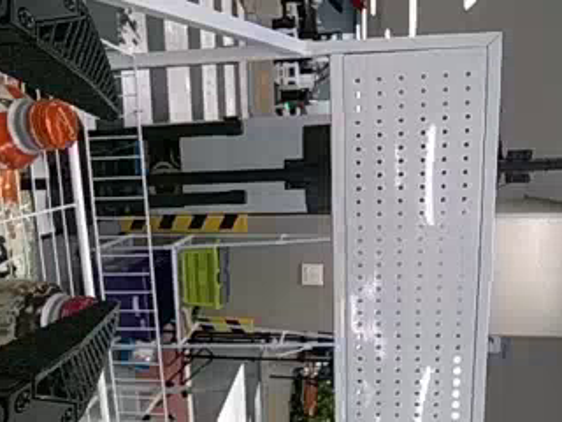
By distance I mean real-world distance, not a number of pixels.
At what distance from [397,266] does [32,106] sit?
0.41 m

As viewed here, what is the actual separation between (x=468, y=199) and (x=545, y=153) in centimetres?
244.5

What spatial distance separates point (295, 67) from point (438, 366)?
16.704 feet

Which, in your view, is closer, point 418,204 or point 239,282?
point 418,204

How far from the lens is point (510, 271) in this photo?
2073 millimetres

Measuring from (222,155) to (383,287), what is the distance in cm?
185.8

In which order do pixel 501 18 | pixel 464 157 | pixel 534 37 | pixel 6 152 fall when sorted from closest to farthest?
pixel 6 152 < pixel 464 157 < pixel 534 37 < pixel 501 18

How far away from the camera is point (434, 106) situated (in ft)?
1.45

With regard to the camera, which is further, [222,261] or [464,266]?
[222,261]

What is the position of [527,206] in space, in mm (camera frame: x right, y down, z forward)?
(1418, -26, 2218)

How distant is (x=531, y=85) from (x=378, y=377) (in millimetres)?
2745

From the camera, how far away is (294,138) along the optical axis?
7.205ft

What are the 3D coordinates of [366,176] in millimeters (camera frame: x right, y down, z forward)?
(102, -41, 462)

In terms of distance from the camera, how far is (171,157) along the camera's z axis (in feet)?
7.30

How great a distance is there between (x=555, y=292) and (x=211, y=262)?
183.1 cm

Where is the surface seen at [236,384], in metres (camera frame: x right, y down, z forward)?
(-0.212, 0.815, 1.781)

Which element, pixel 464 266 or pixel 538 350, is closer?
pixel 464 266

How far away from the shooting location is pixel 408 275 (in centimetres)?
47.8

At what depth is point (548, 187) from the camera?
7.848ft

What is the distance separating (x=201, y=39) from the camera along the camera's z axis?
3.39 meters

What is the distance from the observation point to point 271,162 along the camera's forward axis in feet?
7.23

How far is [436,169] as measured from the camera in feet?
1.49

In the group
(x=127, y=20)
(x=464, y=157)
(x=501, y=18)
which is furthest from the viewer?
(x=501, y=18)
